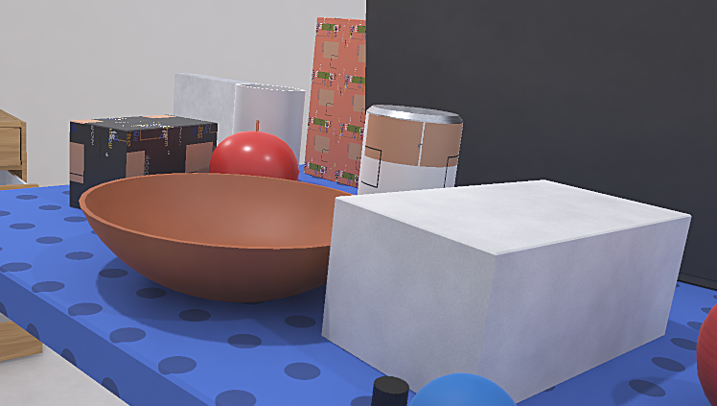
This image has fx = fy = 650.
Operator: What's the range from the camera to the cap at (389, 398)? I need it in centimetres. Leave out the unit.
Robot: 26.8
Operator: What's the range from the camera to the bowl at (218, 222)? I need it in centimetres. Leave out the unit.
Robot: 47.5
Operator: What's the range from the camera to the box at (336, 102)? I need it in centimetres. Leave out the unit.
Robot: 74.9
